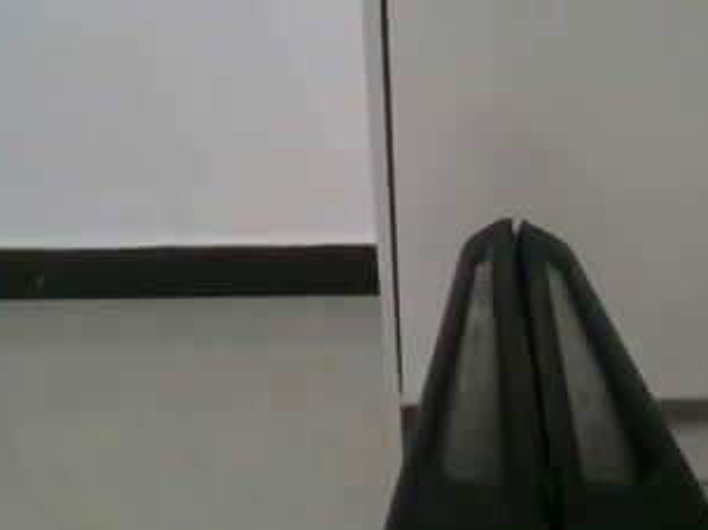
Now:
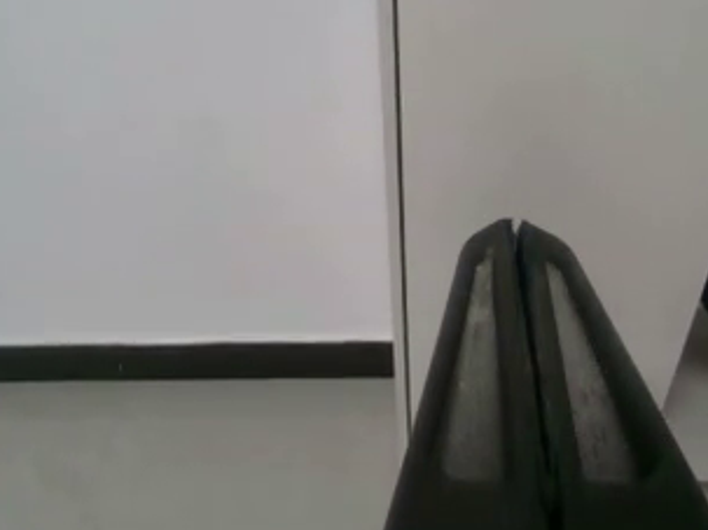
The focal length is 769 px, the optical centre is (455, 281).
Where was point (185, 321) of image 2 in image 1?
[115, 216]
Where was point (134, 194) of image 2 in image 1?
[33, 25]
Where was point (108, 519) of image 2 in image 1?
[7, 464]
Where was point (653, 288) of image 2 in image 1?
out of view
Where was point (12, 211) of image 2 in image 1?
out of view
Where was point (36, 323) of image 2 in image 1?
out of view
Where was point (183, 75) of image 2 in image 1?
out of view
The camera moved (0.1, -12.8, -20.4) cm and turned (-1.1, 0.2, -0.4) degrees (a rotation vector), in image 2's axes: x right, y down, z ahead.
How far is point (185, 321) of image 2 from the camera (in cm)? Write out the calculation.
Match in image 1: (115, 216)
Lens distortion: small
With the camera's turn undone = (115, 216) rotated by (1.1, -0.2, 0.4) degrees = (112, 199)
Disparity in y = 199 - 321 = -122 px
Pixels from centre = 199 - 281 = -82 px
Depth = (focal length * move down - pixels from centre * move ahead) / disparity = (769 * (-12.8) - (-82) * (-20.4)) / (-122) = (-9843.2 - 1672.8) / (-122) = -11516 / (-122) = 94.4 cm
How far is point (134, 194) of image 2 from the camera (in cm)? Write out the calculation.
Match in image 1: (33, 25)
Lens distortion: small
With the camera's turn undone = (33, 25) rotated by (1.1, -0.2, 0.4) degrees = (29, 5)
Disparity in y = 5 - 194 = -189 px
Pixels from centre = 5 - 281 = -276 px
Depth = (focal length * move down - pixels from centre * move ahead) / disparity = (769 * (-12.8) - (-276) * (-20.4)) / (-189) = (-9843.2 - 5630.4) / (-189) = -15473.6 / (-189) = 81.9 cm
